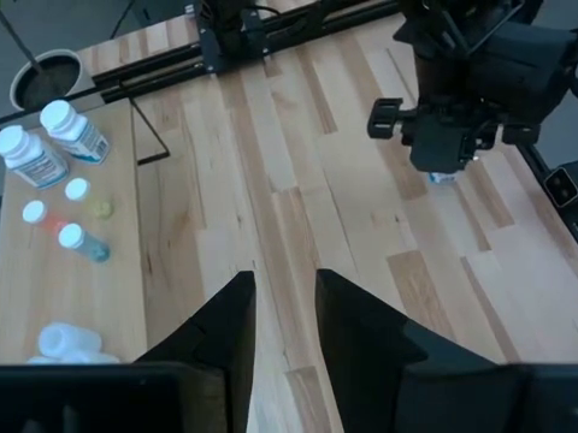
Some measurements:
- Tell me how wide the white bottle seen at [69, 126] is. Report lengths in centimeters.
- about 4.4 centimetres
